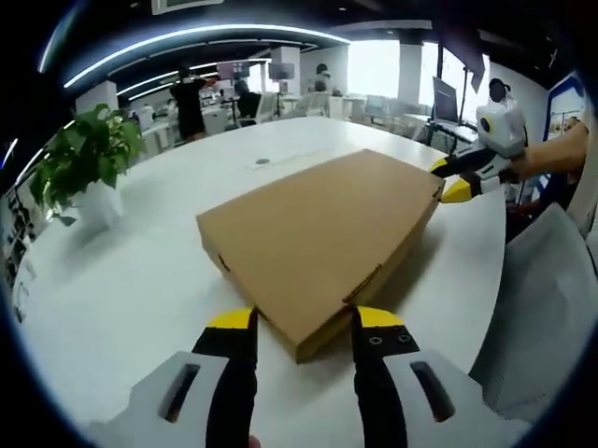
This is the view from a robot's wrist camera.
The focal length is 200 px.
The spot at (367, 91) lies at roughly 4.255 meters from the camera.
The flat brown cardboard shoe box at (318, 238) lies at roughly 0.142 meters from the camera.
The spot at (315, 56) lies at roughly 4.686 meters from the camera.
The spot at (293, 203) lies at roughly 0.176 meters from the camera.
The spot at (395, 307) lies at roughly 0.191 meters from the camera.
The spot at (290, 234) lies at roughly 0.145 meters from the camera.
